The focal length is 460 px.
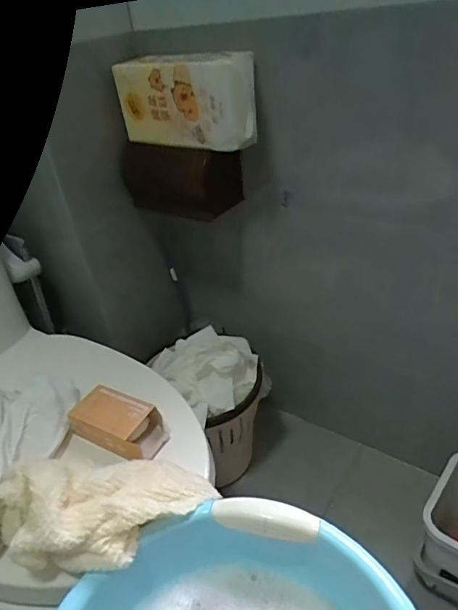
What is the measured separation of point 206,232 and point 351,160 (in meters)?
0.344

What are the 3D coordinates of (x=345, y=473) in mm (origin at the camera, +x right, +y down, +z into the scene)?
(253, 366, 1006)

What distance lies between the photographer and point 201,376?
0.899 m

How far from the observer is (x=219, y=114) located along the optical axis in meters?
0.719

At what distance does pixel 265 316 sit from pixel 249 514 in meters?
0.601

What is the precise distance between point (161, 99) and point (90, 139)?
0.495 feet

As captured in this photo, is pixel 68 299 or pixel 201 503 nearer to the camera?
pixel 201 503

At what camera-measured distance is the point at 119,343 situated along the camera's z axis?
97.5cm

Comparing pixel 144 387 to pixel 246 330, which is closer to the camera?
pixel 144 387

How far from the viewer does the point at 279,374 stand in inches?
44.60

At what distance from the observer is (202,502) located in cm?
50.8

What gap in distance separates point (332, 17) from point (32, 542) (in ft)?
2.275

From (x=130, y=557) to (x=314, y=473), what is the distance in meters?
0.635

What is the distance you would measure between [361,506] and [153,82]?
0.905 m

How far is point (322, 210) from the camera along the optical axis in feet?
2.694

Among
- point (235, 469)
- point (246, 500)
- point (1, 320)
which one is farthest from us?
point (235, 469)

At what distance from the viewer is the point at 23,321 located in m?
0.933

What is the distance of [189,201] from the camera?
34.93 inches

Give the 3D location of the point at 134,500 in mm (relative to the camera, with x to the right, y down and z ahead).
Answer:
(-96, 198, 470)

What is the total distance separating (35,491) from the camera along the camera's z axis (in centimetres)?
47.9

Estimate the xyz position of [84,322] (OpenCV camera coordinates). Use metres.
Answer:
(-0.327, 0.040, 1.048)

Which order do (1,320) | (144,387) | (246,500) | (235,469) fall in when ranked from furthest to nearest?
(235,469), (1,320), (144,387), (246,500)

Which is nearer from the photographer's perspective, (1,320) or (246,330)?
(1,320)
